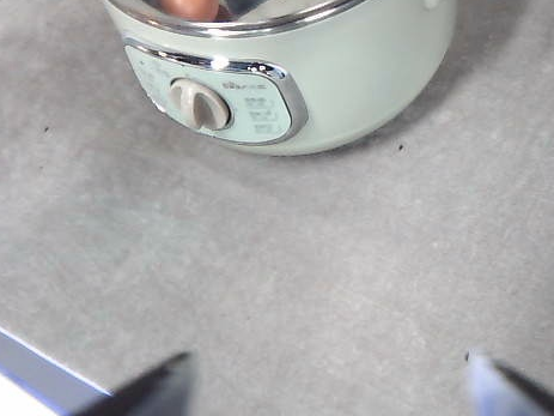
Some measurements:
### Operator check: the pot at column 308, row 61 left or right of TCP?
left

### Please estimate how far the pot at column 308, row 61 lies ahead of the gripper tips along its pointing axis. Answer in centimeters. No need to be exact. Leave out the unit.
22

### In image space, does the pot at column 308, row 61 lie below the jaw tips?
no

